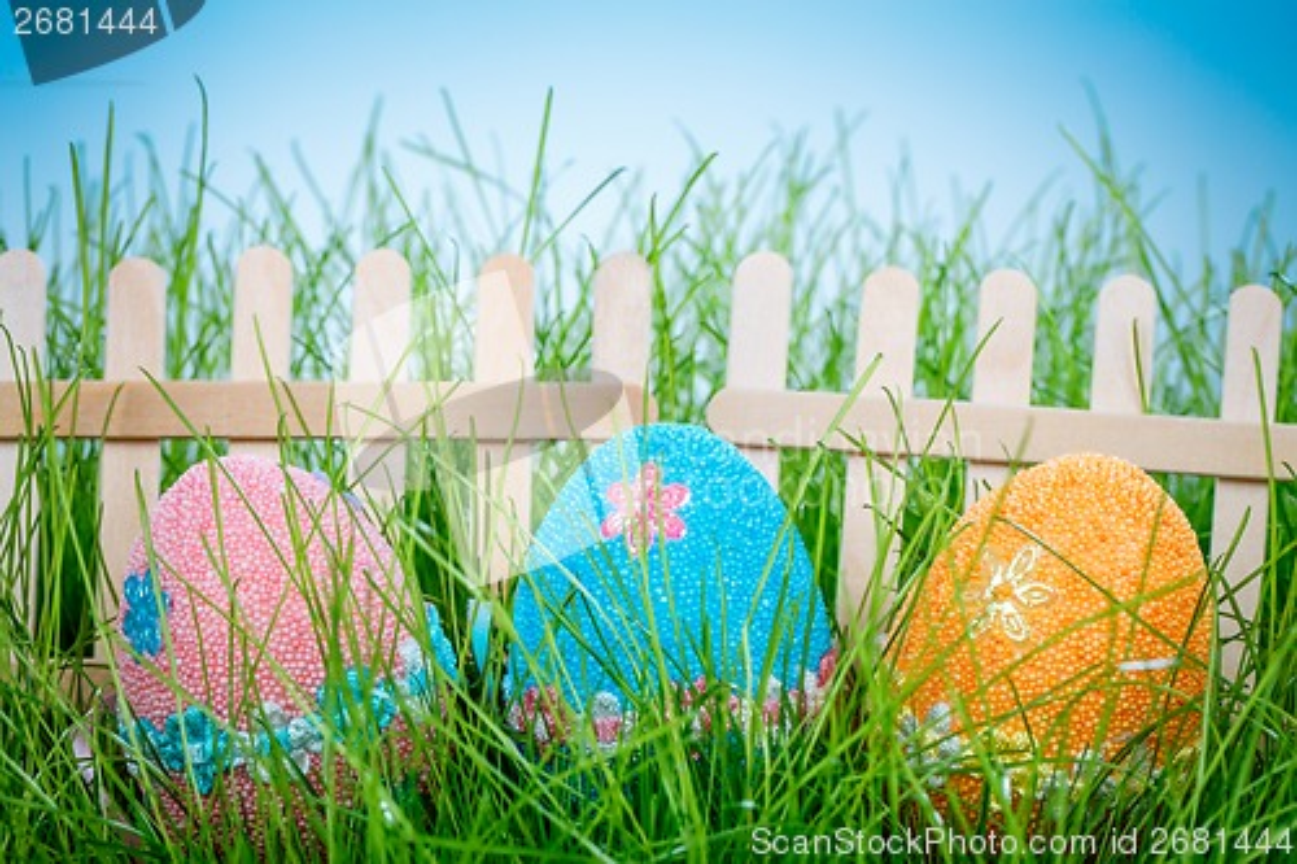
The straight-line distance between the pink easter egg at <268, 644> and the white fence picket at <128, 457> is 11.5 centimetres.
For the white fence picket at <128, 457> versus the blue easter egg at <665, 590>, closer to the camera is the blue easter egg.
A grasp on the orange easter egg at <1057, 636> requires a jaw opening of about 4.9 centimetres.
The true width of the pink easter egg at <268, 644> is 5.3 centimetres.
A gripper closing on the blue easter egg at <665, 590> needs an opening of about 5.2 centimetres.
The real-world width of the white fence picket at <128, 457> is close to 1.0 centimetres.
